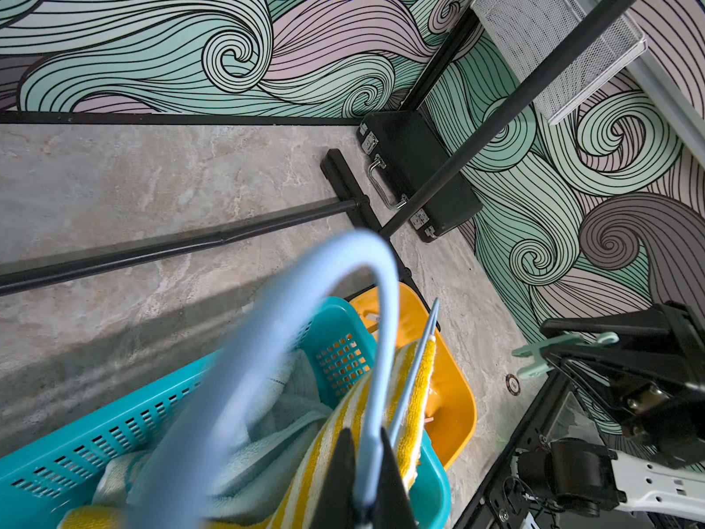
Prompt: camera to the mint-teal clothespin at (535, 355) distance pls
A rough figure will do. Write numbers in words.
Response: twenty-three centimetres

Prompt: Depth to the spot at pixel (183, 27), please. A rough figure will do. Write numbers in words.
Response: forty-three centimetres

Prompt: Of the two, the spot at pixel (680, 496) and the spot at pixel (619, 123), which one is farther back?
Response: the spot at pixel (619, 123)

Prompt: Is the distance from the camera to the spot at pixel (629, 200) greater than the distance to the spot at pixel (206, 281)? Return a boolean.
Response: true

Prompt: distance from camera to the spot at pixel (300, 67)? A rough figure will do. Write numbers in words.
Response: fifty-seven centimetres

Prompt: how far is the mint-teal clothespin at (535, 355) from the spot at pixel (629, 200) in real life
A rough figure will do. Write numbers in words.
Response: fifty-three centimetres

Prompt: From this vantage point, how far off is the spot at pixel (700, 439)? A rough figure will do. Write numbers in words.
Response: eighteen centimetres

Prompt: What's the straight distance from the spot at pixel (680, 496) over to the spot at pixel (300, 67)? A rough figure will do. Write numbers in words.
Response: eighty-two centimetres

